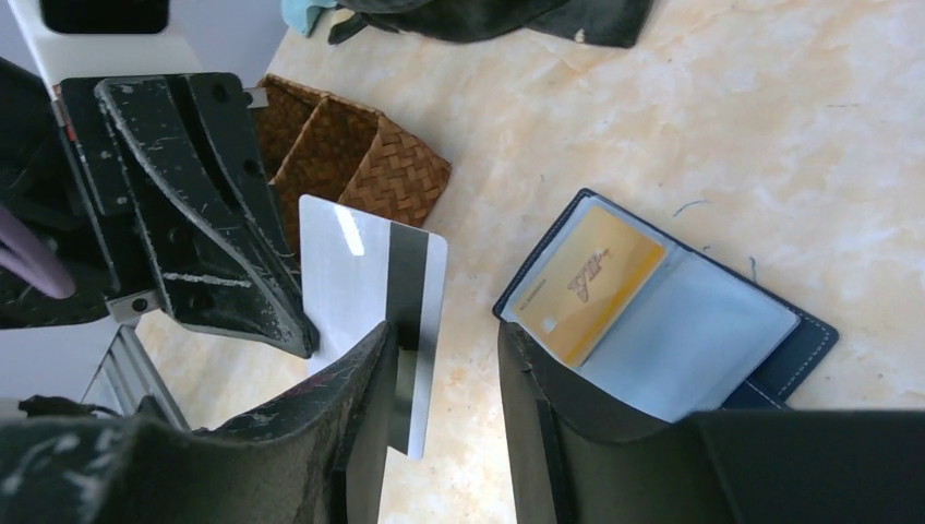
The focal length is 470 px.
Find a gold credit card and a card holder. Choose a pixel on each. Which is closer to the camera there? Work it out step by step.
Gold credit card: at (605, 261), depth ≈ 27.6 cm
Card holder: at (797, 349), depth ≈ 21.0 cm
Comparison: 21.0 < 27.6
Closer: card holder
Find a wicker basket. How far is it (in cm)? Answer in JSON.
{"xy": [341, 157], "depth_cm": 44.6}
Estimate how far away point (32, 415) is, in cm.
41.7
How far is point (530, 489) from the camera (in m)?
0.089
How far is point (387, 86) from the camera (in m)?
0.501
